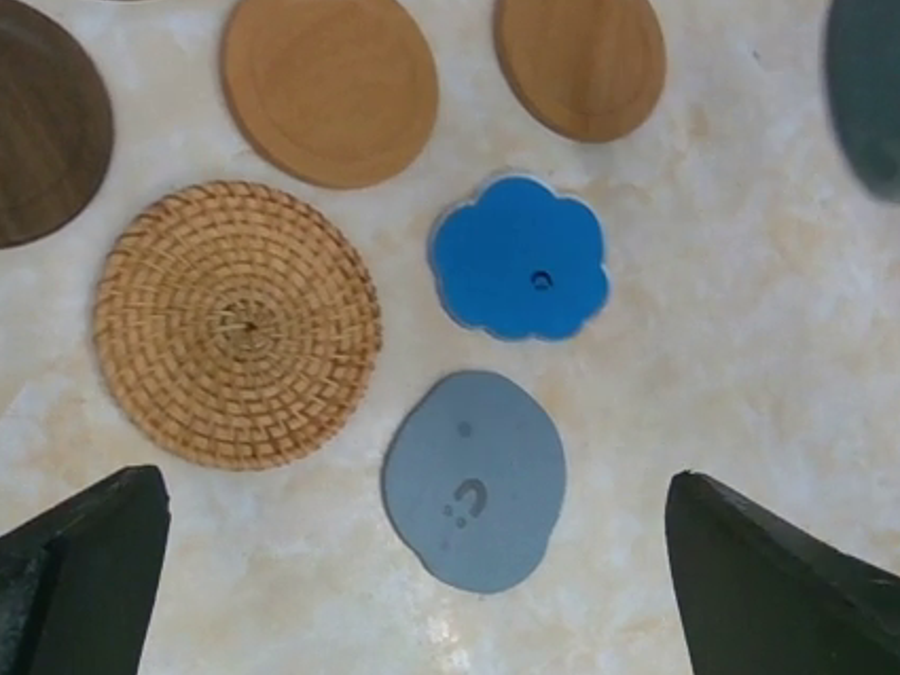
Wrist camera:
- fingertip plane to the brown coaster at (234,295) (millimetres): 161
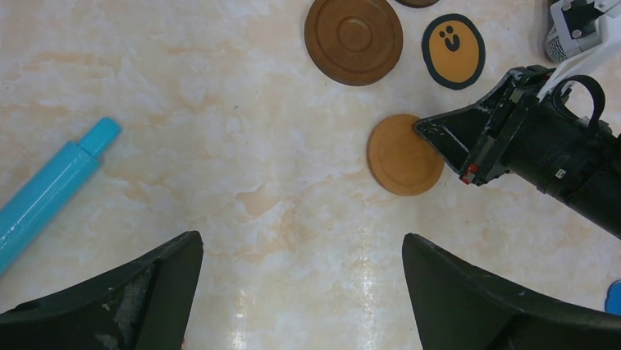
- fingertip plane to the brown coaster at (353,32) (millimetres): 302
